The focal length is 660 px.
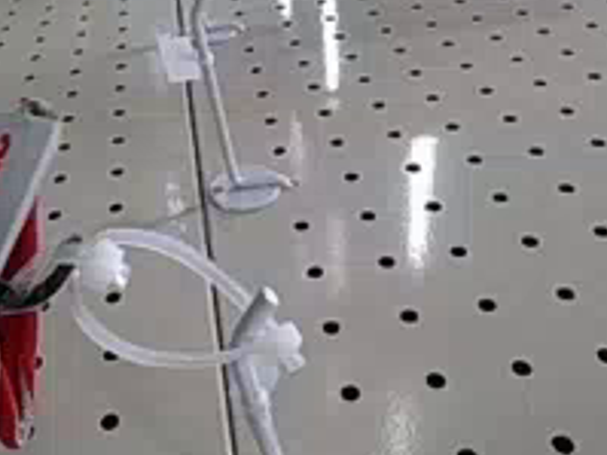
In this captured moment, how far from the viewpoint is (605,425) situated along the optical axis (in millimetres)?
217

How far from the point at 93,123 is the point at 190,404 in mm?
200

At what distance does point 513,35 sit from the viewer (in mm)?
425

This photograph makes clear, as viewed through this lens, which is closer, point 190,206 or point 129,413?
point 129,413

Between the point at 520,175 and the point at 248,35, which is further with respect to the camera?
the point at 248,35

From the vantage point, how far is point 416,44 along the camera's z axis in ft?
1.37

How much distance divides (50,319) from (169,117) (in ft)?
0.50

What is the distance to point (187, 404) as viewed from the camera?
223 millimetres

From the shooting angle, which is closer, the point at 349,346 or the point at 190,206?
the point at 349,346

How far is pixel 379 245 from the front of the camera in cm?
28.1

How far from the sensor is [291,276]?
0.880ft

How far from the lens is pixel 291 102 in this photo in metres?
0.37

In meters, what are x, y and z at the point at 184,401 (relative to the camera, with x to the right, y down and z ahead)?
(-0.041, 0.060, 0.223)

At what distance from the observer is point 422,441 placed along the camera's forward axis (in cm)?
21.2

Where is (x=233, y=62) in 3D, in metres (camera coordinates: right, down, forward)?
(-0.044, -0.102, 0.410)

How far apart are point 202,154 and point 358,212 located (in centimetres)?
9.0

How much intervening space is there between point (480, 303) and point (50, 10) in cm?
40.1

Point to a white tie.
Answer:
(157, 322)
